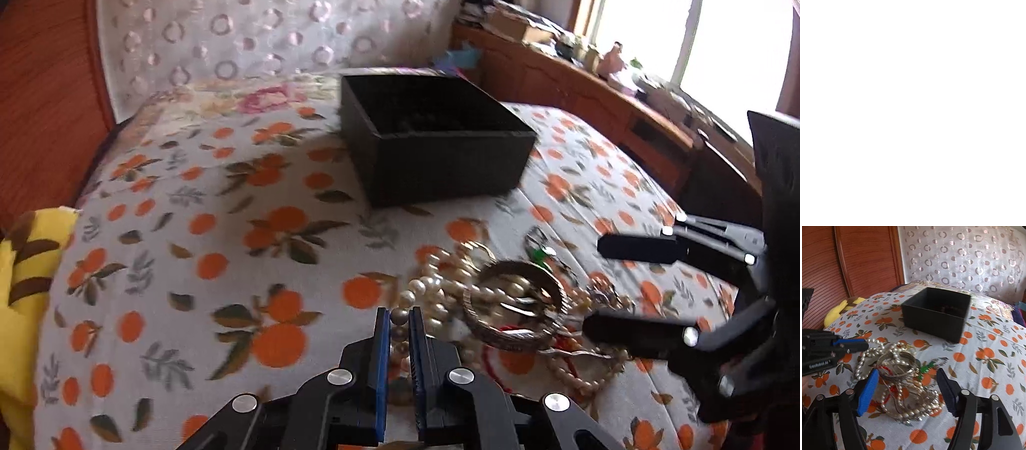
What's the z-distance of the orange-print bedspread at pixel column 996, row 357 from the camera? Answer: ~16.3 centimetres
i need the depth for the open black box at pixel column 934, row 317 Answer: ~18.7 centimetres
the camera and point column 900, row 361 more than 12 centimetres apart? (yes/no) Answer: Yes
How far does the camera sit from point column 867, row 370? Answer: ~16.9 centimetres
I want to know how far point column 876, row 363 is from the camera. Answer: ~16.5 centimetres
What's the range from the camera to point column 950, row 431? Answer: ~9.2 centimetres
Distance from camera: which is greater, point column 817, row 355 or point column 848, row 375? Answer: Point column 848, row 375
